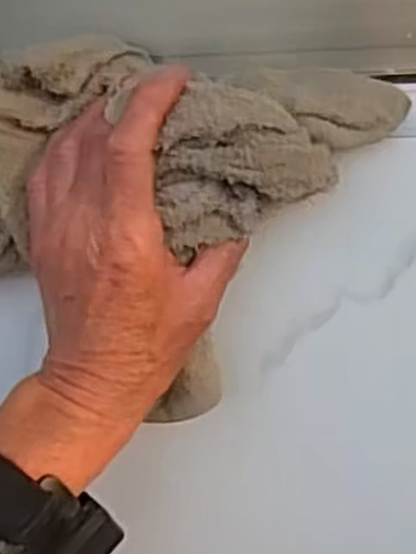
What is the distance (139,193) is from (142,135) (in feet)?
0.080

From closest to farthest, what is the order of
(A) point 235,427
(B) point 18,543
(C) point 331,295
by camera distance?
(B) point 18,543
(C) point 331,295
(A) point 235,427

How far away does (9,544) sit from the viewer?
1.129 feet

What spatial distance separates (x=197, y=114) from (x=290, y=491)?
9.61 inches

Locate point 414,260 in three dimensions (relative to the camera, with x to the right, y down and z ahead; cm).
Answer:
(10.3, -0.8, 41.6)

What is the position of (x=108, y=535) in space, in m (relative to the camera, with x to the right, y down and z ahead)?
(-0.045, 0.119, 0.411)

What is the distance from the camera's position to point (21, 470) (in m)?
0.357

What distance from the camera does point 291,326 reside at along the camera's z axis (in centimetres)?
43.9

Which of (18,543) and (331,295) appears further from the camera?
(331,295)

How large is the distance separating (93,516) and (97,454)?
0.139 ft

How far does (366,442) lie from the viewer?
1.530ft

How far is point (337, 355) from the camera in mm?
443

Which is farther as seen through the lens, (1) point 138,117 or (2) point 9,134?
(2) point 9,134

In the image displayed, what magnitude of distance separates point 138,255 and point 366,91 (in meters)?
0.126

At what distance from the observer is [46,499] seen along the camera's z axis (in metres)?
0.355

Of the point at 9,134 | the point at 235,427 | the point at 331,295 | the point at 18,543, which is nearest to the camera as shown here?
the point at 18,543

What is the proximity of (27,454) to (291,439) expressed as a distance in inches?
6.48

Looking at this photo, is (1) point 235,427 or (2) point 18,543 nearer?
(2) point 18,543

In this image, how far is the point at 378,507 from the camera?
1.584 ft

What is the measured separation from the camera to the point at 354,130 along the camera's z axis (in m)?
0.372

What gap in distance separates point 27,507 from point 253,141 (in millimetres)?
172

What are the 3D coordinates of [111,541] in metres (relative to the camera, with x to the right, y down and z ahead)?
(-0.045, 0.123, 0.413)

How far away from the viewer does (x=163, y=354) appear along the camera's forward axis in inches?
14.80
